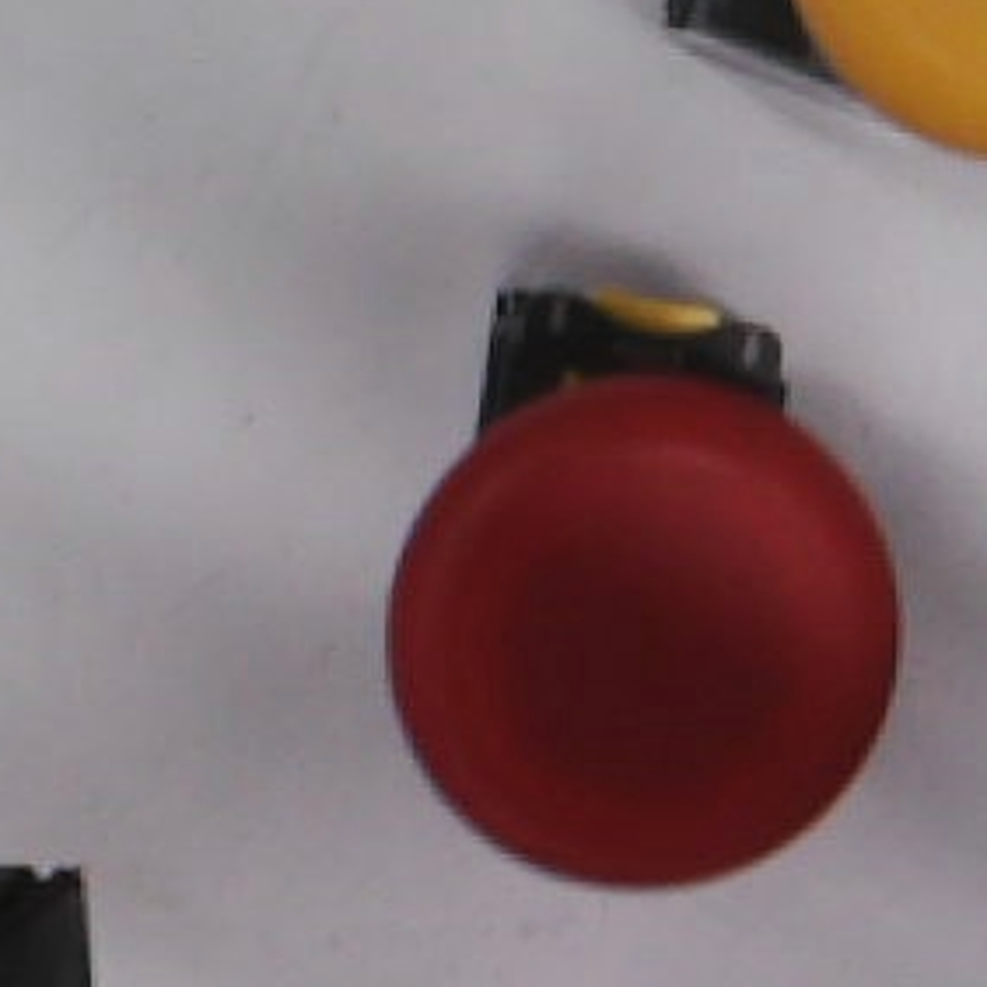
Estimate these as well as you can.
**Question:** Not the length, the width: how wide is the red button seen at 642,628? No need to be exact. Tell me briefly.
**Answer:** Something like 4 cm.

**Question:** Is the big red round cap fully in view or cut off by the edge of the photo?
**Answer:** Fully in view

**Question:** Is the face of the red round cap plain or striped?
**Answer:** Plain

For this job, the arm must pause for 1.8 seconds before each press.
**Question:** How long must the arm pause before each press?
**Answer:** The arm must pause for 1.8 seconds.

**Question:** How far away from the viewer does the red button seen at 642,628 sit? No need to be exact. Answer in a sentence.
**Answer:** The camera is 13 cm from the red button seen at 642,628.

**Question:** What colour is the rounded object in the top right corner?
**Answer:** Yellow-orange

